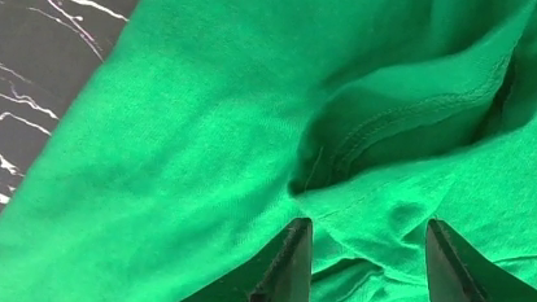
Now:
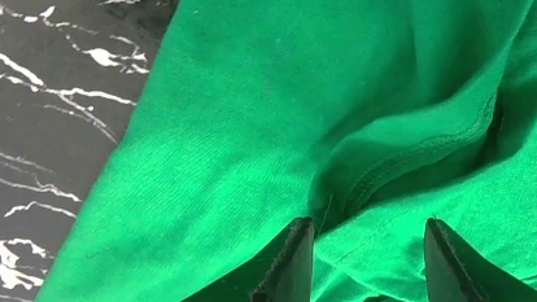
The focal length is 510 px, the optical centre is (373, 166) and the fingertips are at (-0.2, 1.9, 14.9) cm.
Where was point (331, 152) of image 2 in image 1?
[327, 99]
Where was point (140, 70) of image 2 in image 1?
out of view
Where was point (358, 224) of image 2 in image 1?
[350, 189]
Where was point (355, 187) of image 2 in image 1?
[347, 141]
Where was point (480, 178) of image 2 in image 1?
[478, 149]
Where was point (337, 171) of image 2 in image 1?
[331, 122]
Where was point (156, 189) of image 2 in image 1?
[139, 115]
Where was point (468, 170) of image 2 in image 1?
[468, 140]
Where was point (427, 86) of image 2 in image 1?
[439, 38]
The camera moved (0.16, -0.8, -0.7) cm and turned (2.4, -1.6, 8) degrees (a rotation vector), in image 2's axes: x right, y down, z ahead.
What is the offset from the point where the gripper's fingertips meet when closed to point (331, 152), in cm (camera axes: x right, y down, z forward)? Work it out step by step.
Match in image 1: (327, 99)
Lens distortion: small
Corrected for the turn = (327, 99) rotated by (-2.4, 1.6, -8) degrees = (334, 127)
Disparity in y = 127 - 152 = -25 px
Pixels from centre = 127 - 166 = -39 px
Depth = (focal length × move down - pixels from centre × move ahead) / disparity = (510 × (-0.8) - (-39) × (-0.7)) / (-25) = (-408 - 27.3) / (-25) = -435.3 / (-25) = 17.4 cm
Right of the camera = (x - centre x) × depth / focal length = (331 - 373) × 17.4 / 510 = -1.4 cm
Down from the camera = (y - centre y) × depth / focal length = (152 - 166) × 17.4 / 510 = -0.5 cm
From the fingertips = (right, down, depth) - fingertips = (-1.4, -0.5, 17.4) - (-0.2, 1.9, 14.9) = (-1.2, -2.4, 2.5) cm
If I closed now, would that point be between the fingertips? no
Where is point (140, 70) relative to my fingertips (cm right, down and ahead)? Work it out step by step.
Match in image 1: out of view, so can't triangulate
Estimated depth ≈ 16.9 cm
Right of the camera = (x - centre x) × depth / focal length = (140 - 373) × 16.9 / 510 = -7.7 cm
Down from the camera = (y - centre y) × depth / focal length = (70 - 166) × 16.9 / 510 = -3.2 cm
From the fingertips = (right, down, depth) - fingertips = (-7.7, -3.2, 16.9) - (-0.2, 1.9, 14.9) = (-7.5, -5.1, 2.0) cm
If I closed now, would that point be between the fingertips? no
